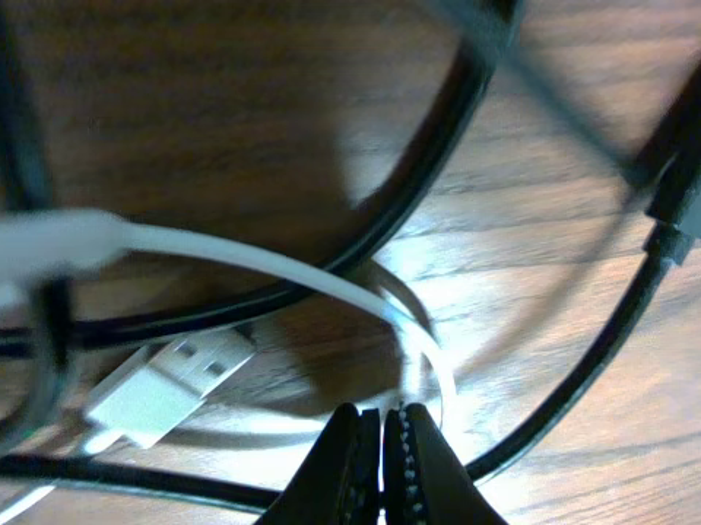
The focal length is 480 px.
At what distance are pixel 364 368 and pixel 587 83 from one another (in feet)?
0.212

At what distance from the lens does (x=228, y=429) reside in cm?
9.4

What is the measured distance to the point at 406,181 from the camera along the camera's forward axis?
0.249 ft

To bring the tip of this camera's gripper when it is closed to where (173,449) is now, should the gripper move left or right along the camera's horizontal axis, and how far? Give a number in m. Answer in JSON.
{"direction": "left", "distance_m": 0.040}

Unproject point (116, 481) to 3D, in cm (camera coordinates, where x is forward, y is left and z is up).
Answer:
(9.0, 4.3, -4.1)

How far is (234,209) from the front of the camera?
72 millimetres

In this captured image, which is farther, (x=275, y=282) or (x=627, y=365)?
(x=627, y=365)

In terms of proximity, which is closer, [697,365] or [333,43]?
[333,43]

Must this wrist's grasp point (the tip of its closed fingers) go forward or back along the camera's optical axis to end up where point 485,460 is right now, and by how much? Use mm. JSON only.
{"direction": "forward", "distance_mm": 20}

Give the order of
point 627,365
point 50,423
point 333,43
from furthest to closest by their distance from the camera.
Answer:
1. point 627,365
2. point 50,423
3. point 333,43

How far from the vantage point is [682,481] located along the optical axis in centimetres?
15.8

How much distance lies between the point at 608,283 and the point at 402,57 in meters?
0.068

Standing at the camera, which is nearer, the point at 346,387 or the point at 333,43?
the point at 333,43

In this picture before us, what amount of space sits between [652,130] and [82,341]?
0.102m

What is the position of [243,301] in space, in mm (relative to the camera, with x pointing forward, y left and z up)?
(79, 17, -6)

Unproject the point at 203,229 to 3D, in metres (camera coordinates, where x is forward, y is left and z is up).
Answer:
(0.073, 0.022, 0.005)

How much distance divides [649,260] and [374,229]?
5.8 centimetres

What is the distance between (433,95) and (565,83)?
0.88 inches

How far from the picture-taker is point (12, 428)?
0.259ft

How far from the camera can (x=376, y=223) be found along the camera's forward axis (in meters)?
0.078

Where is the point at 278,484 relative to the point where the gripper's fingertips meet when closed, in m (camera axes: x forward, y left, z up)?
(0.011, 0.022, -0.016)

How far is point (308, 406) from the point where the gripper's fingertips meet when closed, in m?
0.015

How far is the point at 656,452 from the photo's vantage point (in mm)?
142

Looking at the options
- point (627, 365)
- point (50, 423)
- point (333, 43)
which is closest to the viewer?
point (333, 43)

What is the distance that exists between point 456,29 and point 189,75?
0.120 feet

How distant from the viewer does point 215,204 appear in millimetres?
71

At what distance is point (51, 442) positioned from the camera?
86 millimetres
